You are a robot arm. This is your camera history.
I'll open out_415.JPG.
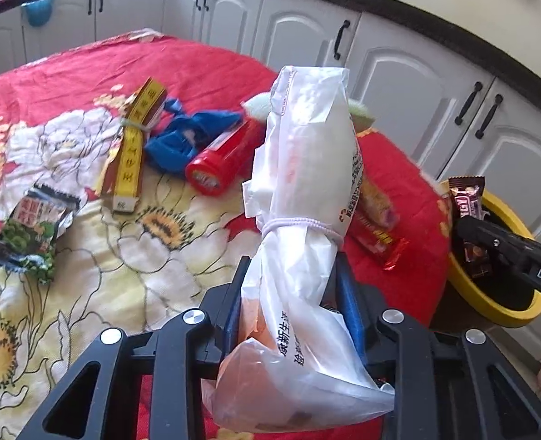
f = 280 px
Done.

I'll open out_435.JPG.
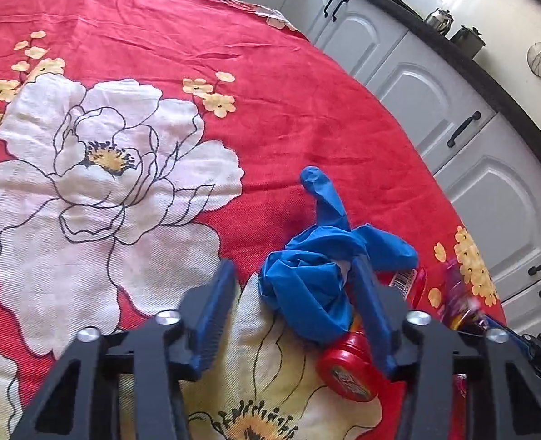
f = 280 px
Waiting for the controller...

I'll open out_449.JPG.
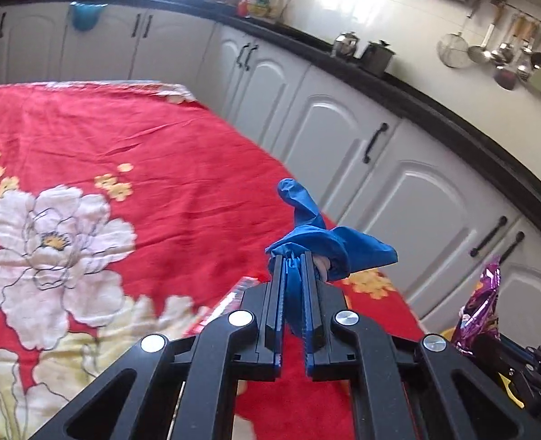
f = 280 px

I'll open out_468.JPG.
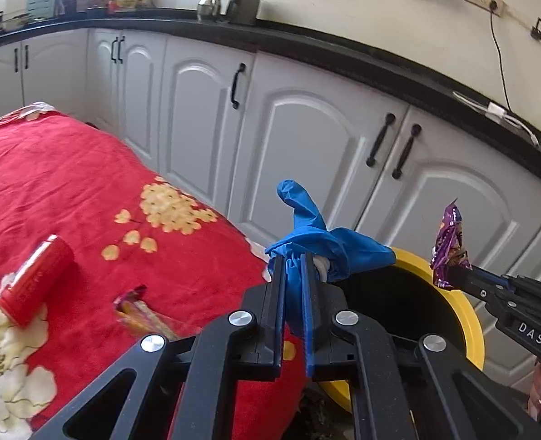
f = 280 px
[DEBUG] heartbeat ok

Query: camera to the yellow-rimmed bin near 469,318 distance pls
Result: The yellow-rimmed bin near 469,318 sits about 12.3 inches away.
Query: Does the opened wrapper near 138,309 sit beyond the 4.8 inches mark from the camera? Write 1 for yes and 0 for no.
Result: 1
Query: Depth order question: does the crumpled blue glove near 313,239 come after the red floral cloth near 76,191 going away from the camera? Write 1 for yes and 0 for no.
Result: 0
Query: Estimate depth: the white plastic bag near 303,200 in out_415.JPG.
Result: The white plastic bag near 303,200 in out_415.JPG sits about 4.1 inches away.
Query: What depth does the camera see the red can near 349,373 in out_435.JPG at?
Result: I'd say 4.0 inches.
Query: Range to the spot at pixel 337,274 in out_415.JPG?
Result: The spot at pixel 337,274 in out_415.JPG sits about 4.0 inches away.
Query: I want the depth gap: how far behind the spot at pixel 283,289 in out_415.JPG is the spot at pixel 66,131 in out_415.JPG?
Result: It's 5.2 inches deeper.
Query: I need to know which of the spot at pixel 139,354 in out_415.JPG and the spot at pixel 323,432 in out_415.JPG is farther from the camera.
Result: It would be the spot at pixel 323,432 in out_415.JPG.
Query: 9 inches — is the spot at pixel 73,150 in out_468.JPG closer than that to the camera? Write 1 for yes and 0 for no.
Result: 0
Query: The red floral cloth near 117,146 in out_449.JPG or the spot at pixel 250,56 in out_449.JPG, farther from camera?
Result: I think the spot at pixel 250,56 in out_449.JPG.
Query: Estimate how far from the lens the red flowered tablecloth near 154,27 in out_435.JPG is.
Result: The depth is 8.4 inches.
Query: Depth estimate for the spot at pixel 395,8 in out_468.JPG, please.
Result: It's about 29.9 inches away.
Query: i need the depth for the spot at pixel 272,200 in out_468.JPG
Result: Approximately 31.1 inches.
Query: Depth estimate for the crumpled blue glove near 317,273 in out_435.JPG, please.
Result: About 4.5 inches from the camera.
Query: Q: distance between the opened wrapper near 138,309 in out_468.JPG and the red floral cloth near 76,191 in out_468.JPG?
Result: approx 7.6 inches
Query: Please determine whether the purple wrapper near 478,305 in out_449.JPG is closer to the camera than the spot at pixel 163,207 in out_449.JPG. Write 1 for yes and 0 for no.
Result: 1
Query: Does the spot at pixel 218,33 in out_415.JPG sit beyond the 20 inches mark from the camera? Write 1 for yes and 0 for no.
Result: 1
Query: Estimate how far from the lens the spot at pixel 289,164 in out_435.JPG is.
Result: Depth: 7.2 inches.
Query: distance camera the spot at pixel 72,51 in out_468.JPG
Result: Looks like 40.2 inches.
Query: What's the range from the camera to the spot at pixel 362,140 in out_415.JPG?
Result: Close to 11.7 inches.
